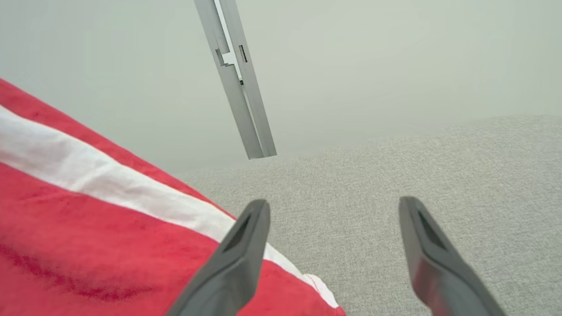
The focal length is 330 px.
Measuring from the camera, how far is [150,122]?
33.10 inches

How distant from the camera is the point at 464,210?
28.0cm

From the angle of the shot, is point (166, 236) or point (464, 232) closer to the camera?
point (166, 236)

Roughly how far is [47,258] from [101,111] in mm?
759

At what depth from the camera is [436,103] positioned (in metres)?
0.74

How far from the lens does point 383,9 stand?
67.1 centimetres

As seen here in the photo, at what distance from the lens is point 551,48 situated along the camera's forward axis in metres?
0.66

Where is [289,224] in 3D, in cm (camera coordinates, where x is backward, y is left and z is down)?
(-32.3, -0.9, 6.6)

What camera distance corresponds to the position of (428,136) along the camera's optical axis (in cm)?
44.7

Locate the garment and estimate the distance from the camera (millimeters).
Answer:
[32,257], 166 millimeters

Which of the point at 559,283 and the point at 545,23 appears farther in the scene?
the point at 545,23

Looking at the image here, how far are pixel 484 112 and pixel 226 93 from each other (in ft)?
1.98

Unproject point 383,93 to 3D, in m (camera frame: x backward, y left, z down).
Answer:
(-0.741, -0.236, -0.148)

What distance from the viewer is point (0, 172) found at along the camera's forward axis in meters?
0.18

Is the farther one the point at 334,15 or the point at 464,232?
the point at 334,15

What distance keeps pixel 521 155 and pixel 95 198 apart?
1.323 ft

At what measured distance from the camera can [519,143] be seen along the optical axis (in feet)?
1.21

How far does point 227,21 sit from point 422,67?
428 millimetres
